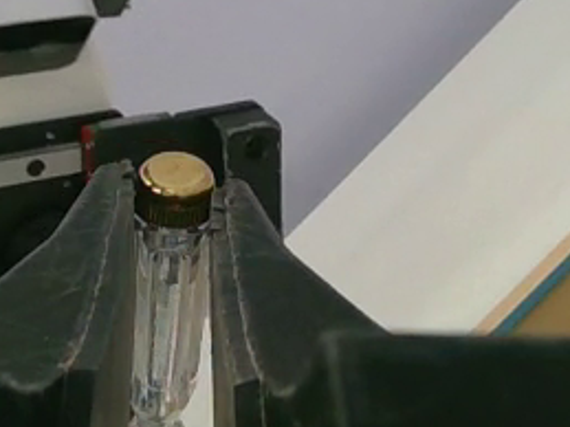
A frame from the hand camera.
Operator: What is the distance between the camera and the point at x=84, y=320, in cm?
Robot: About 8.5 cm.
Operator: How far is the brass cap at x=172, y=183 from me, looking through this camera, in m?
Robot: About 0.138 m.
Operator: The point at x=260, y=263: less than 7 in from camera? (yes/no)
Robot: Yes.
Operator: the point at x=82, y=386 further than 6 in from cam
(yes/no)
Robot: No.
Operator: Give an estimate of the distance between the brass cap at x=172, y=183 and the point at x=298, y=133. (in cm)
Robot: About 77.9 cm.
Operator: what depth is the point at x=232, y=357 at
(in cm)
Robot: About 7.6 cm.
